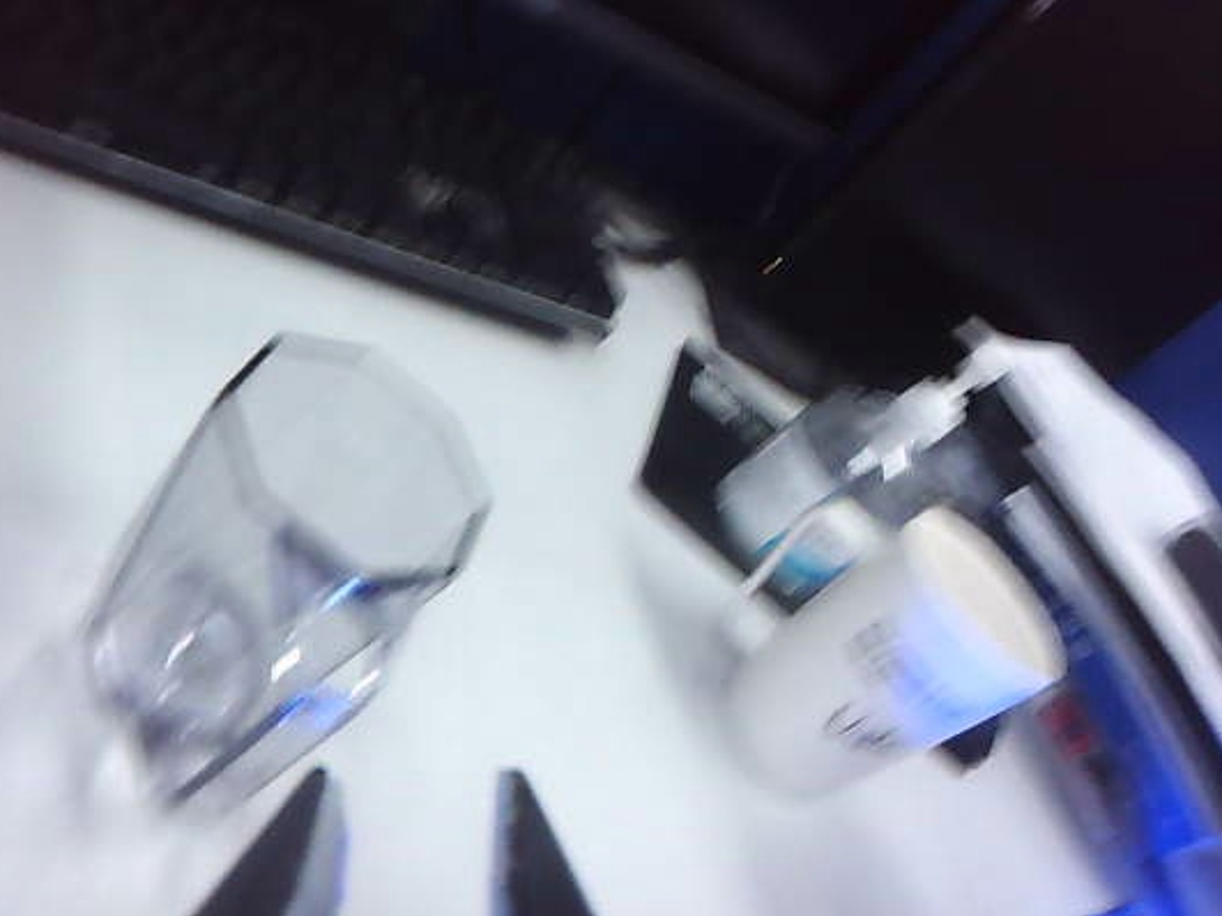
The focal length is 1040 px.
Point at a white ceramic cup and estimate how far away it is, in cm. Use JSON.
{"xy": [930, 636], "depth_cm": 41.6}
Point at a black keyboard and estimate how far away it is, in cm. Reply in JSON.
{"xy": [210, 95], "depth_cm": 47.7}
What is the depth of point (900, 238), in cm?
79.6
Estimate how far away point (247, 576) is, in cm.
25.7
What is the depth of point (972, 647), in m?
0.41
